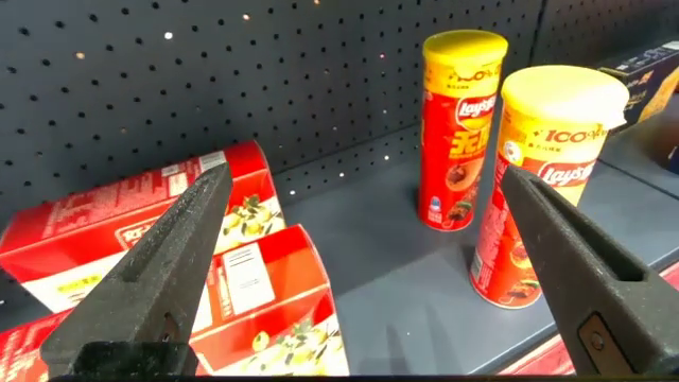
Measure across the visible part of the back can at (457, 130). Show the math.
Actual size ≈ 6.4 cm
Opposite edges: (421, 129), (489, 131)
Size in pixels = √((489 − 421)² + (131 − 129)²) = 68 px
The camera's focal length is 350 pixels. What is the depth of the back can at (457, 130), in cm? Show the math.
Distance from the camera = focal length × actual size / size in pixels = 350 × 6.4 / 68 = 32.9 cm
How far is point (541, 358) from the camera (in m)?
0.297
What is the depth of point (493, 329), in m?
0.315
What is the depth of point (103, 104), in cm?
33.6
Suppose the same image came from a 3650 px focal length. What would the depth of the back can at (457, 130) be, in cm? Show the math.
Distance from the camera = focal length × actual size / size in pixels = 3650 × 6.4 / 68 = 343.5 cm
